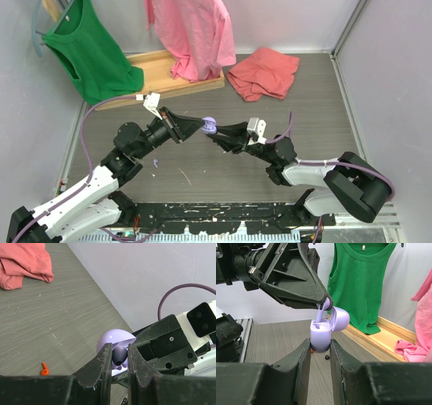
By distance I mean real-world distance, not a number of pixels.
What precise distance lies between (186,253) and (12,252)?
57.7 centimetres

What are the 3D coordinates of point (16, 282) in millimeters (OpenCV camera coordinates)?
(-240, -110, 478)

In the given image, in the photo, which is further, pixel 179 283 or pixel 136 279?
pixel 136 279

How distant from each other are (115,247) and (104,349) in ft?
2.354

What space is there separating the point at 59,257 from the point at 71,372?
0.470m

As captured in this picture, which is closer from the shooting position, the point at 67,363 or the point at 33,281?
the point at 67,363

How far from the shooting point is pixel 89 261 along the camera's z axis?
82.8cm

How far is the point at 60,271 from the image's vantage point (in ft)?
2.169

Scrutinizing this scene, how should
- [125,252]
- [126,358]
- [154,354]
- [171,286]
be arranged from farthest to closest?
1. [125,252]
2. [171,286]
3. [154,354]
4. [126,358]

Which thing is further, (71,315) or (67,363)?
(71,315)

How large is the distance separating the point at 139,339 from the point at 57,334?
322mm

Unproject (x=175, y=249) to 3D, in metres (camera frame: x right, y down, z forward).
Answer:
(0.257, -0.283, 0.652)

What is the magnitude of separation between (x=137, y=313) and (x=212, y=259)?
35.7 centimetres

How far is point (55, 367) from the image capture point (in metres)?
0.422

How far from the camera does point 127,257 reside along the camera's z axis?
74.1 centimetres

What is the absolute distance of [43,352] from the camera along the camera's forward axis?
16.66 inches

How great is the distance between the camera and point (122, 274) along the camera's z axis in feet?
2.533

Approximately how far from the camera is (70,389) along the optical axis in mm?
38

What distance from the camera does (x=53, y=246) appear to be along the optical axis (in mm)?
716

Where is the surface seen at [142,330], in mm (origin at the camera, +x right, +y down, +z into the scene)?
(49, 9, 245)

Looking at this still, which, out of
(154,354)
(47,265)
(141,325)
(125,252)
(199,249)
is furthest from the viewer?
(141,325)

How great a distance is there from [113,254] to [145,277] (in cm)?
17.7

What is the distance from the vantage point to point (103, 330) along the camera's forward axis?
638 mm
